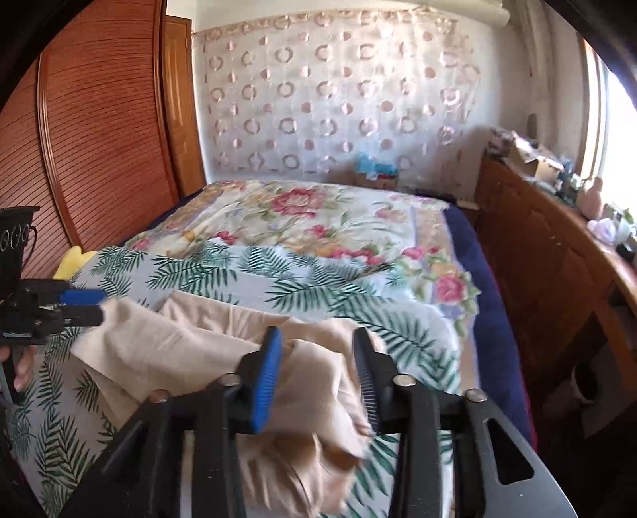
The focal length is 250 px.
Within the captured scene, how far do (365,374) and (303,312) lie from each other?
0.548 feet

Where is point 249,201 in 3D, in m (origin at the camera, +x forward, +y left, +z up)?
(1.151, 0.337, 0.342)

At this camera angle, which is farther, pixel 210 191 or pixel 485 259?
pixel 210 191

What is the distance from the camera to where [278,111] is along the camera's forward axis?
1615mm

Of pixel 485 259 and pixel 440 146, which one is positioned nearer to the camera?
pixel 485 259

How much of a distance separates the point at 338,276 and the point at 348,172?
140.4cm

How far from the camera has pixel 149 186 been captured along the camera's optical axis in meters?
0.986

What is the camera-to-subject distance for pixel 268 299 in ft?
0.870

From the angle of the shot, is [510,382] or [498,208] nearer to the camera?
[510,382]

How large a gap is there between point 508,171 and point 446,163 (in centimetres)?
53.5

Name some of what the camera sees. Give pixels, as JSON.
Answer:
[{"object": "slatted wooden wardrobe", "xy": [100, 139]}]

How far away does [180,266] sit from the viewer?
0.322 meters

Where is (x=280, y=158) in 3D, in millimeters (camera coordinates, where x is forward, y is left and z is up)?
(1864, 310, 920)

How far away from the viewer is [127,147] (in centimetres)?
77.1

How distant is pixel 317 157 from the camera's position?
179.9cm

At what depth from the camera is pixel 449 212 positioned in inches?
42.52

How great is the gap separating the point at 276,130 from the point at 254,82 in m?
0.467

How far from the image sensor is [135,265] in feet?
1.075
